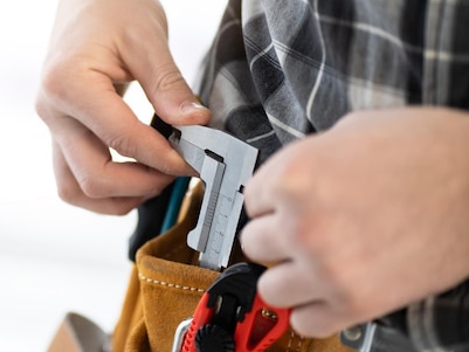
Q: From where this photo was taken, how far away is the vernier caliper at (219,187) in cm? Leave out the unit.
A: 74.9
